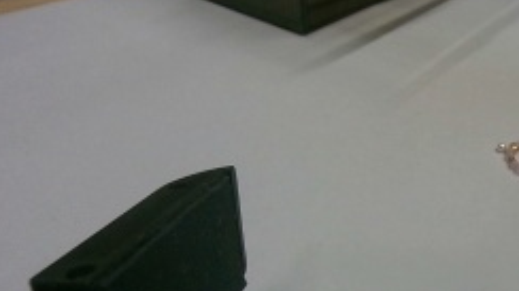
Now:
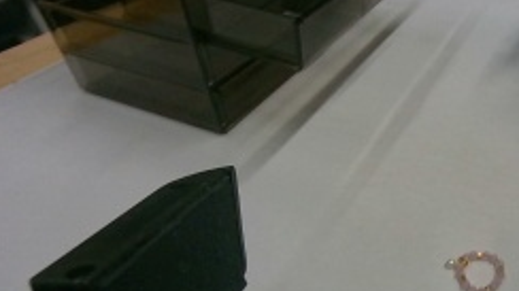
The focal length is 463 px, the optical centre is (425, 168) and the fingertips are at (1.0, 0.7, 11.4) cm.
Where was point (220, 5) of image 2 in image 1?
out of view
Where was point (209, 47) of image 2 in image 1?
out of view
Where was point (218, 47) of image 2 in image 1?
out of view
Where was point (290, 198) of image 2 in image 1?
[355, 85]
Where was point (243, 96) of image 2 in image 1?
[327, 10]
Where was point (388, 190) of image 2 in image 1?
[448, 91]
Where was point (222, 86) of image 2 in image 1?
out of view
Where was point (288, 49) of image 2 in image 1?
out of view
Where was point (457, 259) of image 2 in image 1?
[509, 144]
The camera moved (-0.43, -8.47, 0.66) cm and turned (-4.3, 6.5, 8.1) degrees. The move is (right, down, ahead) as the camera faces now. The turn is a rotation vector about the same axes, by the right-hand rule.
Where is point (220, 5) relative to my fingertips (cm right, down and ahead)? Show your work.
Same point in image 1: out of view, so can't triangulate
Depth ≈ 25.6 cm
Right of the camera = (x - centre x) × depth / focal length = (220 - 425) × 25.6 / 463 = -11.3 cm
Down from the camera = (y - centre y) × depth / focal length = (5 - 168) × 25.6 / 463 = -9.0 cm
Offset = (right, down, depth) - fingertips = (-11.3, -9.0, 25.6) - (1.0, 0.7, 11.4) = (-12.3, -9.7, 14.2) cm
Between the fingers? no
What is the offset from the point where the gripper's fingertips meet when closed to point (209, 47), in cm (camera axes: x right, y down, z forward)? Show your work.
Same point in image 1: out of view, so can't triangulate
Depth ≈ 28.2 cm
Right of the camera = (x - centre x) × depth / focal length = (209 - 425) × 28.2 / 463 = -13.2 cm
Down from the camera = (y - centre y) × depth / focal length = (47 - 168) × 28.2 / 463 = -7.4 cm
Offset = (right, down, depth) - fingertips = (-13.2, -7.4, 28.2) - (1.0, 0.7, 11.4) = (-14.2, -8.1, 16.8) cm
Between the fingers? no
